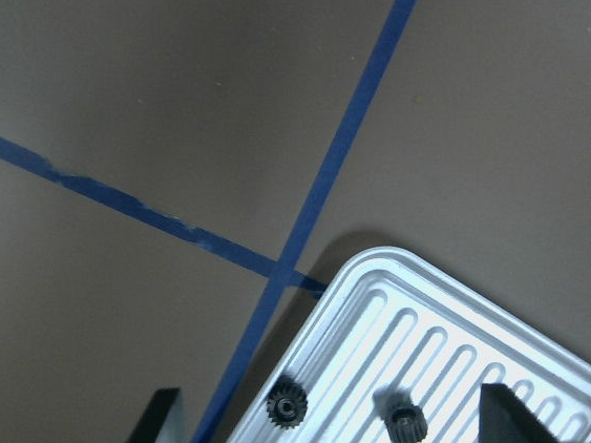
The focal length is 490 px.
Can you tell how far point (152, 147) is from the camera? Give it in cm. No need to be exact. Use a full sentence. Point (152, 147) appears at a camera distance of 25 centimeters.
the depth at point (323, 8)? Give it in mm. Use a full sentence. Point (323, 8) lies at roughly 244 millimeters from the camera.
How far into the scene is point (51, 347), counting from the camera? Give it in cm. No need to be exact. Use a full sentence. Along the camera's viewing axis, point (51, 347) is 26 centimeters out.
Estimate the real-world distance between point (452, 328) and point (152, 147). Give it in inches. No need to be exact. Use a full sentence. The distance separating point (452, 328) and point (152, 147) is roughly 7 inches.
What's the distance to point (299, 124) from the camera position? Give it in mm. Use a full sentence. The estimated depth of point (299, 124) from the camera is 251 millimeters.
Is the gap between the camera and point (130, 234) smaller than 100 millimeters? No.
